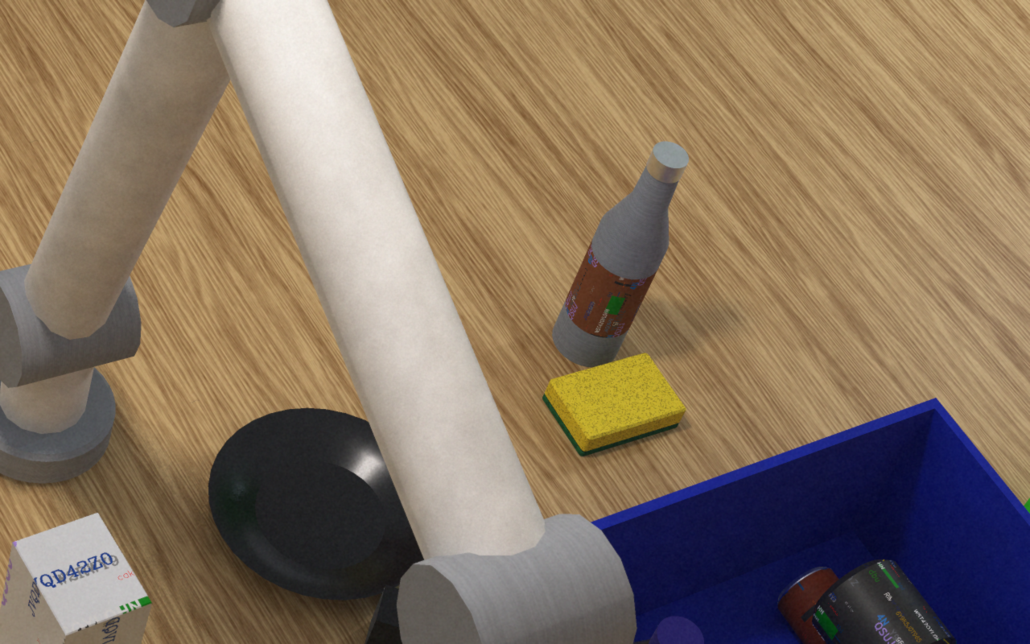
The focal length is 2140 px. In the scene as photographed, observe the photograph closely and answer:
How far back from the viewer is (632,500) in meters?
1.763

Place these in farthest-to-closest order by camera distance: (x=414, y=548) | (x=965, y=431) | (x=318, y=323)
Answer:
(x=965, y=431) → (x=318, y=323) → (x=414, y=548)

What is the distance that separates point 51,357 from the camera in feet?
4.964

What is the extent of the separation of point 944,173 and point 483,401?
116.0cm

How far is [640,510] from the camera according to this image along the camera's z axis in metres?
1.532

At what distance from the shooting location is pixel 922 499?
172.2cm

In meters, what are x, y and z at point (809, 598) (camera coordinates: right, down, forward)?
(0.231, 0.217, 1.681)

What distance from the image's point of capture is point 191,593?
62.44 inches

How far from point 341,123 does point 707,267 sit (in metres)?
0.889

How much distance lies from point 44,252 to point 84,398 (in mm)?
184

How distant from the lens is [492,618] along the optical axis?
1.046 metres

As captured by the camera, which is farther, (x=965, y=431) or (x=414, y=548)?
(x=965, y=431)

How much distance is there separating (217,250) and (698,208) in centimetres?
47.3

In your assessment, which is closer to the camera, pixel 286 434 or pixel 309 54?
pixel 309 54

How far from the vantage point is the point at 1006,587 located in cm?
166.6

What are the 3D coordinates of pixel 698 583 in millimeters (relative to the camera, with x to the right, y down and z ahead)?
(145, 207, 1699)

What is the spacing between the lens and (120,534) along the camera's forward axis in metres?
1.603
